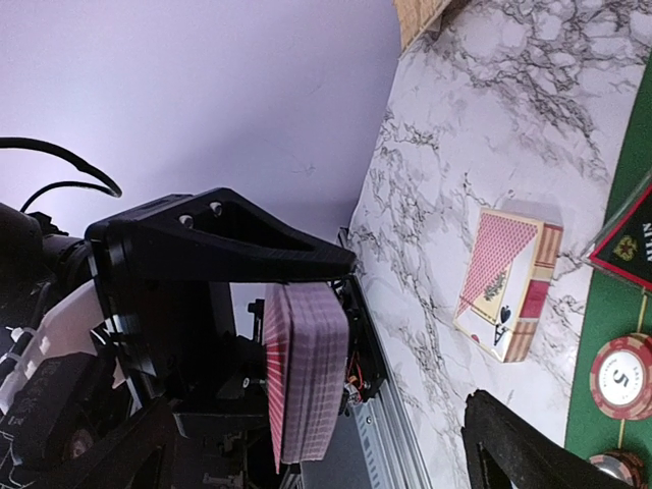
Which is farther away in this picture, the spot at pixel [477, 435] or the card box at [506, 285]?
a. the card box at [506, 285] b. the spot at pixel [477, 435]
a. the card box at [506, 285]
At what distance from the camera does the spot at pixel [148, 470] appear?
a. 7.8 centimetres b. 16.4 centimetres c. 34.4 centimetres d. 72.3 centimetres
a. 7.8 centimetres
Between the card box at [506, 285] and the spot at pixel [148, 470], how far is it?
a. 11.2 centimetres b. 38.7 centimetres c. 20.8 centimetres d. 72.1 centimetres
c. 20.8 centimetres
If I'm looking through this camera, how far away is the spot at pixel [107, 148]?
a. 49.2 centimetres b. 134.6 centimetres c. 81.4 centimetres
a. 49.2 centimetres
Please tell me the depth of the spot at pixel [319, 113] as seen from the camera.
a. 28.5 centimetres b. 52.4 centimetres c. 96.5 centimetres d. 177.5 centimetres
b. 52.4 centimetres
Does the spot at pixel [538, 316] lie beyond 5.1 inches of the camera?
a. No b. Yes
b. Yes
